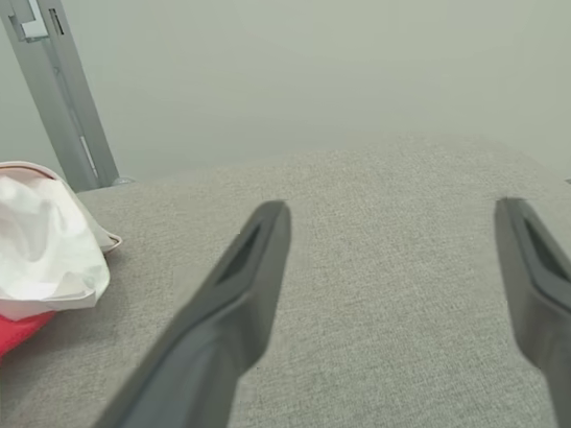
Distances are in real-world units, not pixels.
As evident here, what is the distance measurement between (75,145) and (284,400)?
0.67 m

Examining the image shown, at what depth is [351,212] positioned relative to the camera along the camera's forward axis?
41.0 cm

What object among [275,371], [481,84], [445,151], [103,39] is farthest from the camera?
[481,84]

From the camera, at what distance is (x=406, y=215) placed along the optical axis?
1.290 ft

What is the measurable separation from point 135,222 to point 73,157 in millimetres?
449

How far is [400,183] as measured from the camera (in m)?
0.44

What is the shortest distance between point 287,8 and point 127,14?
22.5 cm

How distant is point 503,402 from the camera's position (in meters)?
0.24

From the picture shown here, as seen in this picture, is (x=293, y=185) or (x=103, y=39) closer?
(x=293, y=185)

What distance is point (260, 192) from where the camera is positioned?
0.46 meters

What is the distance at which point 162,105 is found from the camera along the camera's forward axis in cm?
81.5

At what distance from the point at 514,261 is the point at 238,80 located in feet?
2.49

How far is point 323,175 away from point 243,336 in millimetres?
396

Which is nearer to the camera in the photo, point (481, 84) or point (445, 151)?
point (445, 151)

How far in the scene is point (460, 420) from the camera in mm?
241

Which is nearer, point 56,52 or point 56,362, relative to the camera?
point 56,362

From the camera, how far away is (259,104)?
0.83 m

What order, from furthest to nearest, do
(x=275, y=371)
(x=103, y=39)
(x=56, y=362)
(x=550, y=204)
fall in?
(x=103, y=39)
(x=550, y=204)
(x=56, y=362)
(x=275, y=371)

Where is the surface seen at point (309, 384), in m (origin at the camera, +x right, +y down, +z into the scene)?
(0.013, 0.088, 0.272)

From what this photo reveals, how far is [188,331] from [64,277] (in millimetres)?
257

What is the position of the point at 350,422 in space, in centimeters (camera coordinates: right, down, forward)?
(3.1, 10.0, 25.1)

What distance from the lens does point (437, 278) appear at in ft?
1.06

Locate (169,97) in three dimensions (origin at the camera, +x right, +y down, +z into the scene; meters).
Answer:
(-0.175, -0.179, 0.811)
